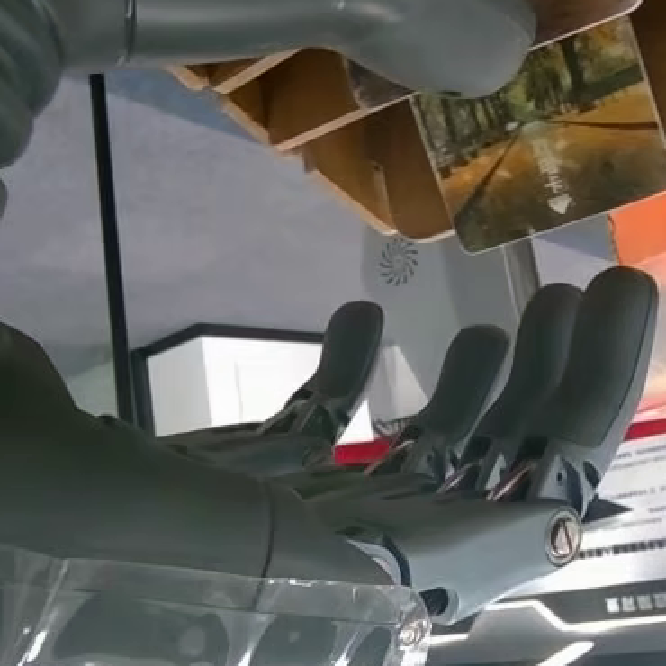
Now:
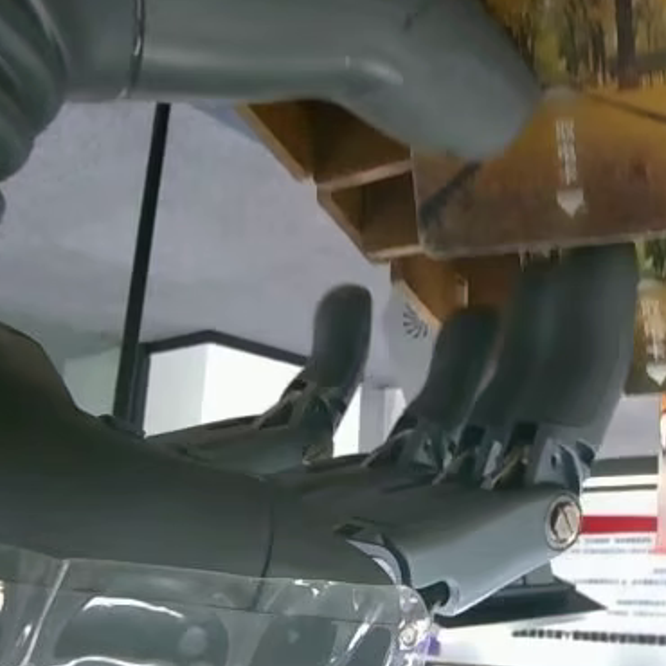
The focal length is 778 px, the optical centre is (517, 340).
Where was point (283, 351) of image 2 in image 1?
[276, 331]
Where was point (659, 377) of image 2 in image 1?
[561, 207]
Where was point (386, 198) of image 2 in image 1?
[282, 94]
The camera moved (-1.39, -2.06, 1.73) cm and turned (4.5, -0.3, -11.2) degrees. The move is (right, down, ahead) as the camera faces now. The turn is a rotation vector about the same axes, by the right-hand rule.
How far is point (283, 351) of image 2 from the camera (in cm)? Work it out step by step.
In image 1: (276, 331)
Lens distortion: small
Without the rotation = (276, 331) rotated by (-4.5, 0.3, 11.2) degrees = (281, 346)
Disparity in y = 346 - 351 = -5 px, too small to triangulate
Estimated depth ~ 317.4 cm
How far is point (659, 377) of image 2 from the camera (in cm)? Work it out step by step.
In image 1: (561, 207)
Lens distortion: small
Without the rotation = (561, 207) rotated by (-4.5, 0.3, 11.2) degrees = (583, 280)
Disparity in y = 280 - 377 = -97 px
Pixels from centre = 280 - 340 = -60 px
Depth = (focal length * move down - pixels from centre * move ahead) / disparity = (778 * (-2.06) - (-60) * 1.73) / (-97) = (-1602.68 - (-103.8)) / (-97) = -1498.88 / (-97) = 15.5 cm
